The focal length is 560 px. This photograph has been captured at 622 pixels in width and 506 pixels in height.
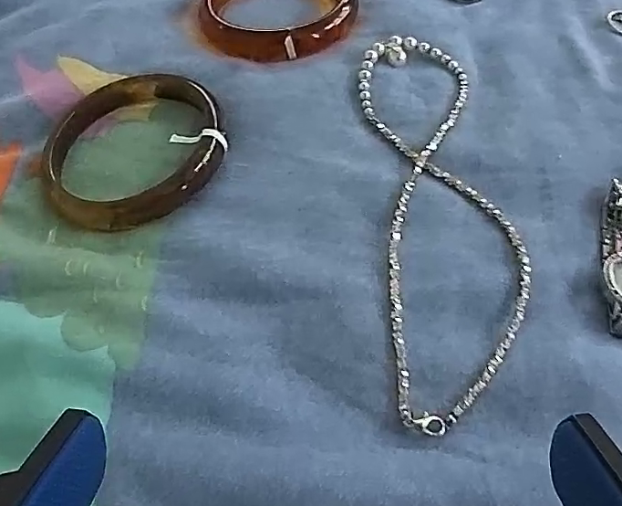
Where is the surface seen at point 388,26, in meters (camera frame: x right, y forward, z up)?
(0.036, 0.244, 0.104)

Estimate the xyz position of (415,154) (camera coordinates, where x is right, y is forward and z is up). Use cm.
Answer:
(3.8, 20.3, 3.6)

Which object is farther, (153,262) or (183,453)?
(153,262)

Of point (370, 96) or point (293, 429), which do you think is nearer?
point (293, 429)

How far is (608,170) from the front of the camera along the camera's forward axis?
198 millimetres

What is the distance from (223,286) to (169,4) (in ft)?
0.539

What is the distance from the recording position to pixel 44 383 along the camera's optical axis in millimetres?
157

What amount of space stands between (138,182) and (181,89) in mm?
47

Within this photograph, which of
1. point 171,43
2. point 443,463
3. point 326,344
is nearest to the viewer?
point 443,463

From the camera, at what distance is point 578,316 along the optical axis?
0.549 ft

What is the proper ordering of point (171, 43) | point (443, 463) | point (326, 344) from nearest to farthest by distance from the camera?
point (443, 463), point (326, 344), point (171, 43)

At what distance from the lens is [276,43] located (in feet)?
0.754

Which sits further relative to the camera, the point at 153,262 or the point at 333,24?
the point at 333,24

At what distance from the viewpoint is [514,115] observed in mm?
213

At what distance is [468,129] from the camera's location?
0.210 meters

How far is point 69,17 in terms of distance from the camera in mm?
255

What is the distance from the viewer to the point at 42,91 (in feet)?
0.745

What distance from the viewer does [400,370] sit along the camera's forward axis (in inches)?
6.26

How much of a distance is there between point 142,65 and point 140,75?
0.011m

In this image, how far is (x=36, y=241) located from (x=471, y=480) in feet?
0.541

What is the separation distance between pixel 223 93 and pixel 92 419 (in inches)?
5.95

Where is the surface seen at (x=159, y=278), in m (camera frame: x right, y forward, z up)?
(-0.049, 0.177, -0.008)

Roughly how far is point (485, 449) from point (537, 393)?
0.081 feet
